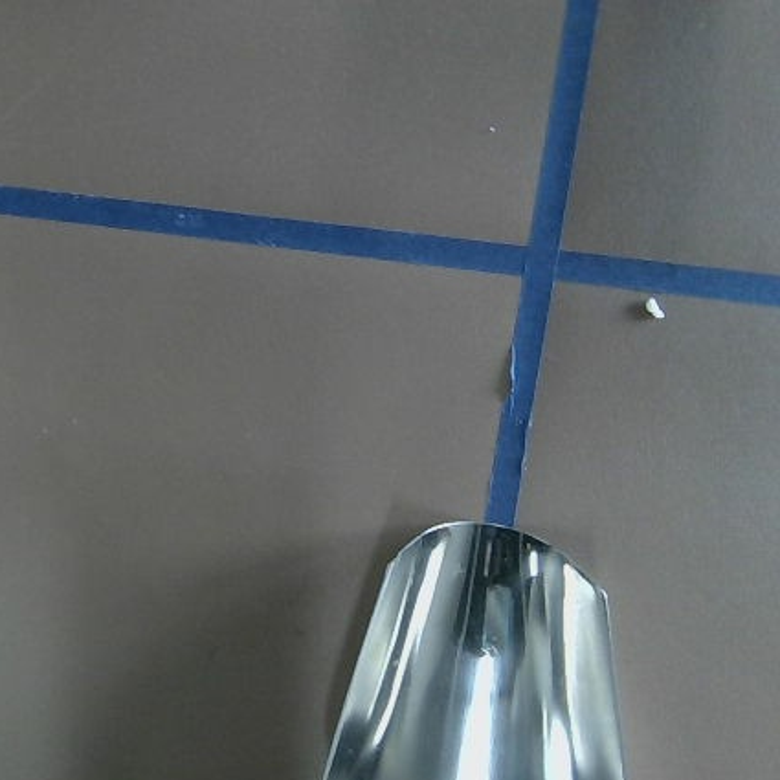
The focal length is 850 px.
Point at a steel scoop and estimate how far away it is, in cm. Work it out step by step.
Pixel: (474, 769)
Edge pixels: (345, 702), (615, 702)
Size in the image = 615 - 345 = 270 px
Physical size ≈ 8.9 cm
Depth = focal length × physical size / size in the image = 850 × 8.9 / 270 = 28.0 cm
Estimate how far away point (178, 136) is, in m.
0.29
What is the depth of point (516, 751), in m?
0.27
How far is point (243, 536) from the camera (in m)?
0.30
